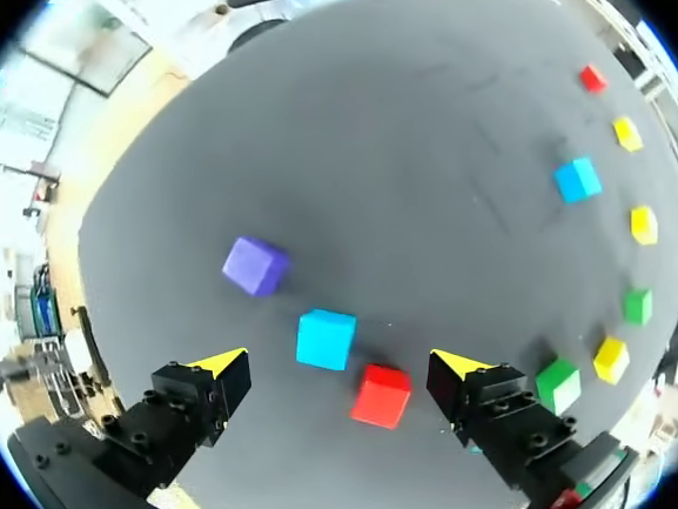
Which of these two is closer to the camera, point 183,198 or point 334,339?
point 334,339

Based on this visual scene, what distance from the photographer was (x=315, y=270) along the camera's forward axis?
17.1 cm

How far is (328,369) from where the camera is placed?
165mm

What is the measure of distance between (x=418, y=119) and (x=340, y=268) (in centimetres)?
13.2

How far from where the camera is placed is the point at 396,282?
0.162 meters

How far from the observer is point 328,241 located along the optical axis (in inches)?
6.73

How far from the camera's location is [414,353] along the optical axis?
15.6 centimetres

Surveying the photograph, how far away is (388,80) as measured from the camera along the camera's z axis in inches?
6.80

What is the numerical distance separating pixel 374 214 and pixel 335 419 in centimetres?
15.7

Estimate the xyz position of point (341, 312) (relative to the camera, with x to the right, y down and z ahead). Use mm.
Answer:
(2, 39, 166)

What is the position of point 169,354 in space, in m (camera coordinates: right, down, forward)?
(-0.166, 0.097, 0.187)

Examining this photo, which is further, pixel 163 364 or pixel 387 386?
pixel 163 364

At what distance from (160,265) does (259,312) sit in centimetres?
11.9

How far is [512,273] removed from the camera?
149 millimetres

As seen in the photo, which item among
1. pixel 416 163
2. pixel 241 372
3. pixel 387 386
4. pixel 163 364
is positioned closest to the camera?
pixel 241 372

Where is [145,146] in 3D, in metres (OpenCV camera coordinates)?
(-0.239, -0.137, 0.214)

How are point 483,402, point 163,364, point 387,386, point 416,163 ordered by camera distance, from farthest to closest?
point 163,364
point 416,163
point 387,386
point 483,402

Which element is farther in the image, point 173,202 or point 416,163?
point 173,202

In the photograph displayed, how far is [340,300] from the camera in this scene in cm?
16.7

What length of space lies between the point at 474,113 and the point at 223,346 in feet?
0.934

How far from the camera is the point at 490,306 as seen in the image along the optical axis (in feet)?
0.492

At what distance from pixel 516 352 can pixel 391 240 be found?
0.132 metres

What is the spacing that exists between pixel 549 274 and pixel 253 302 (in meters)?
0.235
